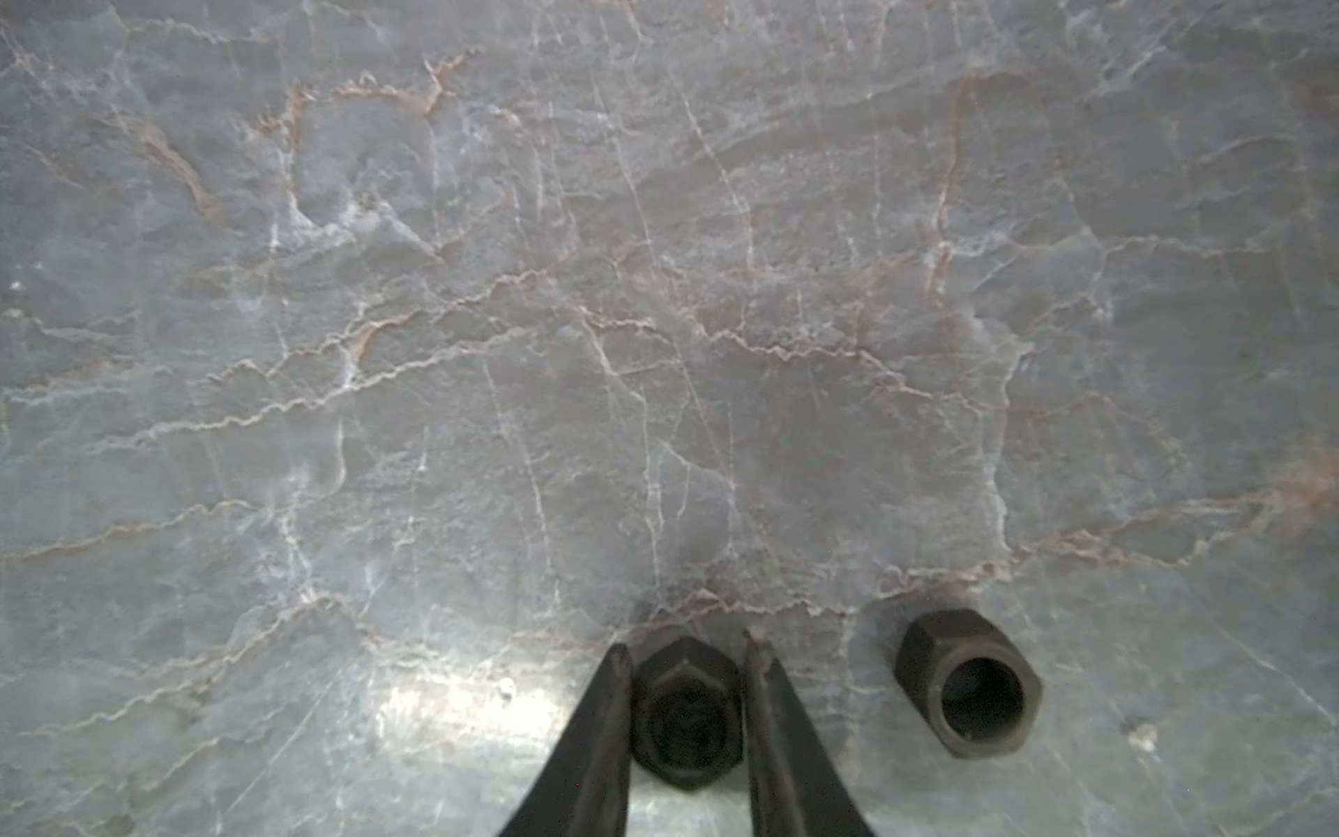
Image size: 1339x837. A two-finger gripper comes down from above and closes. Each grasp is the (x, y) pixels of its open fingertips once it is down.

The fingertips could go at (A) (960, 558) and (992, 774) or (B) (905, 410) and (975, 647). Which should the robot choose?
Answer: A

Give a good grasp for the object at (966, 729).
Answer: [[879, 751], [1037, 588]]

